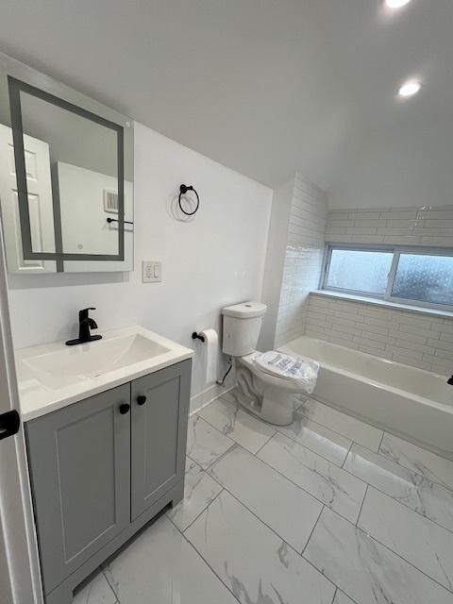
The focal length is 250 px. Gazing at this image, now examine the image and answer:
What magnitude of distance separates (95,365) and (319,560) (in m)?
1.35

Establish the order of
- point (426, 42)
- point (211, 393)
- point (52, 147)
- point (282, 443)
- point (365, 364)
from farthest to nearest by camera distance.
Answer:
point (365, 364), point (211, 393), point (282, 443), point (426, 42), point (52, 147)

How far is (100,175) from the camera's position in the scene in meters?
1.17

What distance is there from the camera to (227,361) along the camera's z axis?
7.53 feet

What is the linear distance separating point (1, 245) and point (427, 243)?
2.98 meters

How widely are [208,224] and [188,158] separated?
419 mm

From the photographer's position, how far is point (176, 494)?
128 cm

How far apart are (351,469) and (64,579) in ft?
5.16

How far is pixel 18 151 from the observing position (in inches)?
36.2

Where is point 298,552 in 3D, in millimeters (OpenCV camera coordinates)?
(334, 1160, 1152)

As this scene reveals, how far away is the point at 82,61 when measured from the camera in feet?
3.13

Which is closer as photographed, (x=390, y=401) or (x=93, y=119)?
(x=93, y=119)

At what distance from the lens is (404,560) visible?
1.16 meters

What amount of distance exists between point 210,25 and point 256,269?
161 centimetres

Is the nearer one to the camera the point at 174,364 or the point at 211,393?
the point at 174,364

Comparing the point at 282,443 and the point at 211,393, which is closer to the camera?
the point at 282,443

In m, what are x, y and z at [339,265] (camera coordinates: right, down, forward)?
(1.35, -0.43, 2.97)

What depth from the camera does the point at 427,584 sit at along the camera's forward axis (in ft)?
3.53

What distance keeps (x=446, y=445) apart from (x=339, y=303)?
145cm

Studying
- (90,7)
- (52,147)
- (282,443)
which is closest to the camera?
(90,7)

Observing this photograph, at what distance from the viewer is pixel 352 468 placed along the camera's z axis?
163 cm

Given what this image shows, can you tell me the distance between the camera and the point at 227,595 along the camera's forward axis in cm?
99

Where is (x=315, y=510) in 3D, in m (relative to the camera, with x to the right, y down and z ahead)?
(0.48, 1.13, 1.35)
